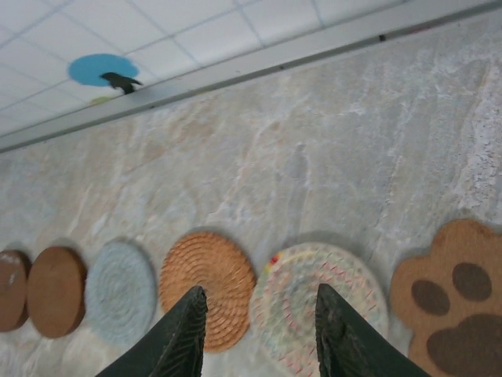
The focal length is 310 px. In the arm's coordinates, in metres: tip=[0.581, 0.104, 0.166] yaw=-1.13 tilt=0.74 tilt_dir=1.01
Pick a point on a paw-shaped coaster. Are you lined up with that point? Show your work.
Paw-shaped coaster: at (451, 309)
Spot straight below the gripper: (348, 264)
Gap right in the picture ≈ 0.063 m
Gap up in the picture ≈ -0.026 m
Picture right, in the arm's axes = (cos(yaw), sin(yaw)) = (cos(-1.13), sin(-1.13)) = (0.427, -0.904)
Picture up, in the arm's axes = (-sin(yaw), cos(yaw)) = (0.904, 0.427)
Move = gap right · picture right + gap up · picture up = 0.063 · (0.427, -0.904) + (-0.026) · (0.904, 0.427) = (0.003, -0.068) m
Goal = tip + move = (0.581, 0.104) + (0.003, -0.068) = (0.584, 0.036) m
Length of the move = √(0.003² + (-0.068)²) = 0.068 m
Lined up (within 0.02 m)? 0.068 ≥ 0.02, so no
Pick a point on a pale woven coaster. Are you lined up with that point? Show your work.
Pale woven coaster: at (292, 305)
Spot straight below the gripper: (348, 264)
Gap right in the picture ≈ -0.045 m
Gap up in the picture ≈ -0.033 m
Picture right, in the arm's axes = (cos(yaw), sin(yaw)) = (cos(-1.13), sin(-1.13)) = (0.427, -0.904)
Picture up, in the arm's axes = (-sin(yaw), cos(yaw)) = (0.904, 0.427)
Move = gap right · picture right + gap up · picture up = -0.045 · (0.427, -0.904) + (-0.033) · (0.904, 0.427) = (-0.049, 0.027) m
Goal = tip + move = (0.581, 0.104) + (-0.049, 0.027) = (0.532, 0.131) m
Length of the move = √((-0.049)² + 0.027²) = 0.056 m
Lined up (within 0.02 m)? 0.056 ≥ 0.02, so no
